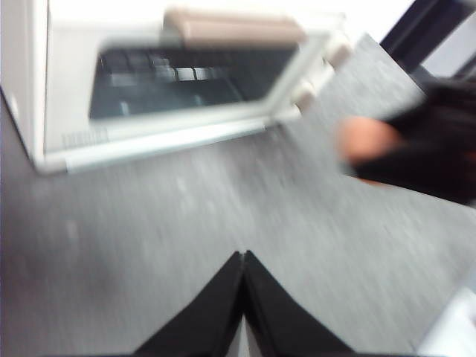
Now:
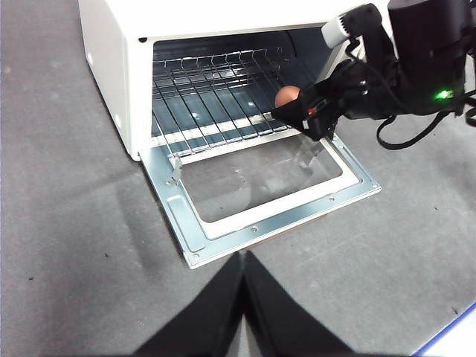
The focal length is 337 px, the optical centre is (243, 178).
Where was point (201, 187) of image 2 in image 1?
[132, 201]
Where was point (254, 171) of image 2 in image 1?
[199, 183]
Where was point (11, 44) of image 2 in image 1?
out of view
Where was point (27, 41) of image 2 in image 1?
out of view
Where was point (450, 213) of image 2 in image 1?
[399, 233]
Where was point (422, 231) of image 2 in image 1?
[375, 254]
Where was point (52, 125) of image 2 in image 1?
out of view
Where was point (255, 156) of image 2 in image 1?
[200, 164]
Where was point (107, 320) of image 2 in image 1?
out of view
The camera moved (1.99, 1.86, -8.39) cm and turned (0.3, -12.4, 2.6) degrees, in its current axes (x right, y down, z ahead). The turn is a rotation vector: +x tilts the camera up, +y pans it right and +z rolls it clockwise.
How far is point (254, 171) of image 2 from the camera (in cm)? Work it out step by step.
Match in image 1: (199, 183)
Lens distortion: small
With the camera's turn undone = (199, 183) rotated by (-0.3, 12.4, -2.6) degrees = (273, 185)
Shift in x = 273 - 254 = 19 px
Pixels from centre = 273 - 243 = 30 px
Depth = (focal length * move right - pixels from centre * move ahead) / shift = (337 * 1.99 - 30 * (-8.39)) / 19 = (670.63 - (-251.7)) / 19 = 922.33 / 19 = 48.5 cm
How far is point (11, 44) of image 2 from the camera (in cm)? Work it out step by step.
Match in image 1: out of view, so can't triangulate
Depth: about 52.4 cm
